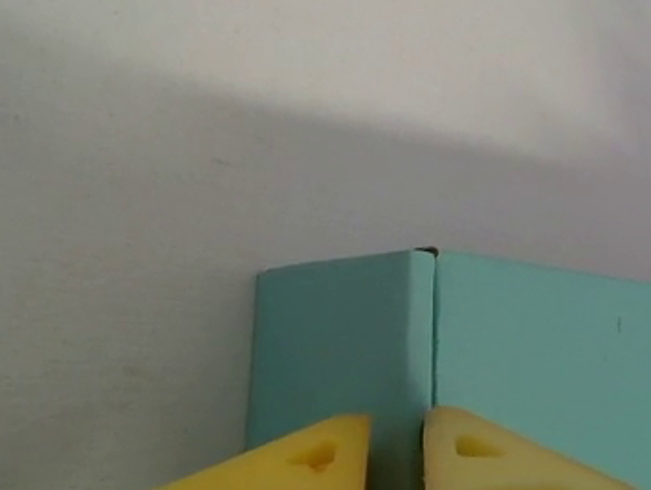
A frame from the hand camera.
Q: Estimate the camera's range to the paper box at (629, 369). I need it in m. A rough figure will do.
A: Roughly 0.13 metres
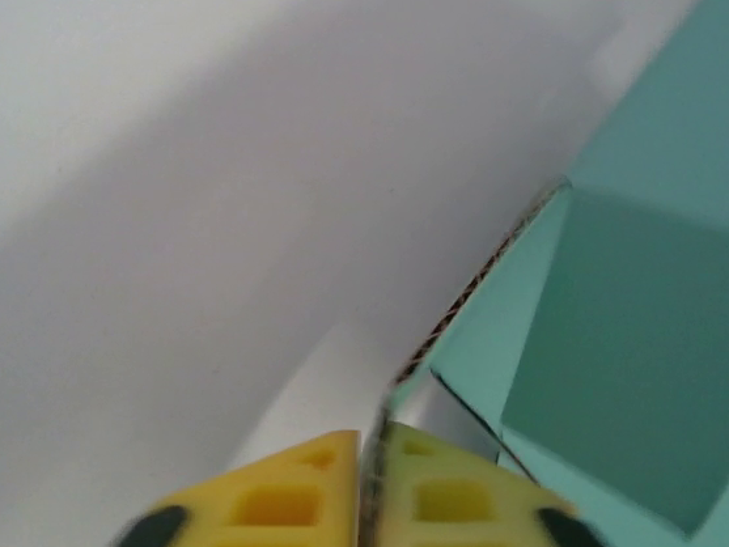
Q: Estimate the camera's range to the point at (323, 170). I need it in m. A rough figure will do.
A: Roughly 0.22 metres
